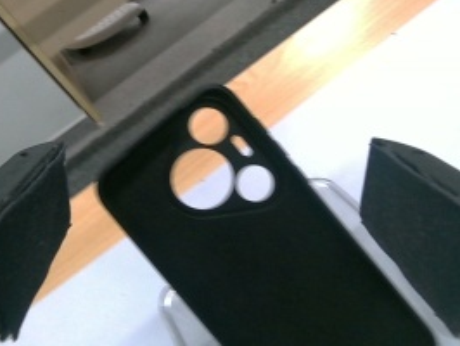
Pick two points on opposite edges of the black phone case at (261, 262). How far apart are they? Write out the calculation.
Real span ≈ 7.9 cm
Edges: (198, 315), (327, 208)
Span in the image = √((327 - 198)² + (315 - 208)²) = 168 px
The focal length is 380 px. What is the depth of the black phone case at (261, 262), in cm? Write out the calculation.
Distance = focal length · real span / span in the image = 380 · 7.9 / 168 = 17.9 cm
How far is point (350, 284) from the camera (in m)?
0.18
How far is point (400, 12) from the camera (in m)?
0.35
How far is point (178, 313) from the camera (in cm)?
24.6
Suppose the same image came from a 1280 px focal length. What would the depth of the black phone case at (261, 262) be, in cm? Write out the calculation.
Distance = focal length · real span / span in the image = 1280 · 7.9 / 168 = 60.2 cm
